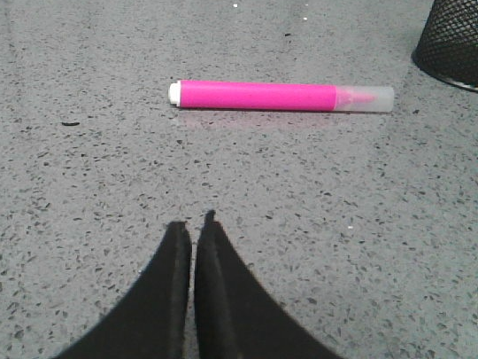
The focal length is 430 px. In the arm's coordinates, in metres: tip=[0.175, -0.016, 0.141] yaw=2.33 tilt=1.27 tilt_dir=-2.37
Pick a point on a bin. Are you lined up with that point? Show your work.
Bin: pixel (451, 13)
Where the gripper would land if it went straight down: (192, 337)
Gap right in the picture ≈ 0.176 m
Gap up in the picture ≈ 0.213 m
Picture right, in the arm's axes = (cos(yaw), sin(yaw)) = (cos(2.33), sin(2.33)) = (-0.688, 0.725)
Picture up, in the arm's axes = (-sin(yaw), cos(yaw)) = (-0.725, -0.688)
Move = gap right × picture right + gap up × picture up = 0.176 × (-0.688, 0.725) + 0.213 × (-0.725, -0.688) = (-0.276, -0.019) m
New position = tip + move = (0.175, -0.016) + (-0.276, -0.019) = (-0.101, -0.035) m
Distance to move = √((-0.276)² + (-0.019)²) = 0.277 m
Lined up (within 0.02 m)? 0.277 ≥ 0.02, so no
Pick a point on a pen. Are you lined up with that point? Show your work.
Pen: pixel (282, 97)
Where the gripper would land if it went straight down: (192, 337)
Gap right in the picture ≈ 0.052 m
Gap up in the picture ≈ 0.140 m
Picture right, in the arm's axes = (cos(yaw), sin(yaw)) = (cos(2.33), sin(2.33)) = (-0.688, 0.725)
Picture up, in the arm's axes = (-sin(yaw), cos(yaw)) = (-0.725, -0.688)
Move = gap right × picture right + gap up × picture up = 0.052 × (-0.688, 0.725) + 0.140 × (-0.725, -0.688) = (-0.137, -0.059) m
New position = tip + move = (0.175, -0.016) + (-0.137, -0.059) = (0.038, -0.075) m
Distance to move = √((-0.137)² + (-0.059)²) = 0.149 m
Lined up (within 0.02 m)? 0.149 ≥ 0.02, so no
